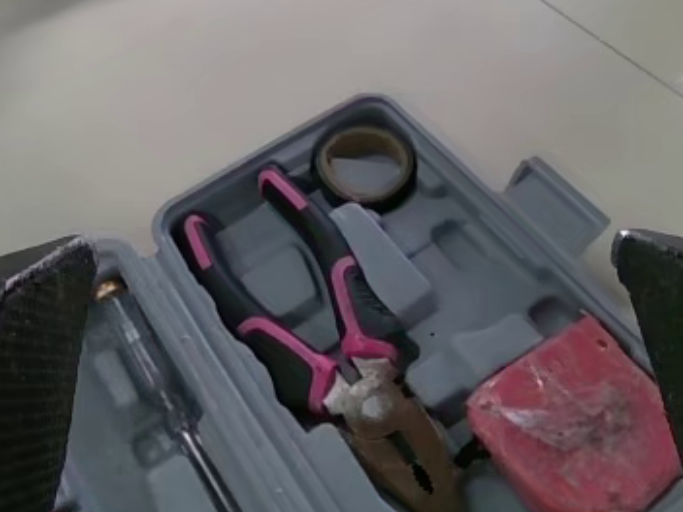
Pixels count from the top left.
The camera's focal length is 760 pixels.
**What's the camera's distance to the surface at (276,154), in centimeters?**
31.9 cm.

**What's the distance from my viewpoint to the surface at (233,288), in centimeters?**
28.9 cm.

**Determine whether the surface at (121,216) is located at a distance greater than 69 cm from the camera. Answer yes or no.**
No.

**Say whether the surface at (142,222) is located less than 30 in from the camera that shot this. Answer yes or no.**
Yes.

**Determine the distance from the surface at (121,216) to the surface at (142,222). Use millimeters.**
11 mm.

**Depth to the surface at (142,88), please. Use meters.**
0.371 m.

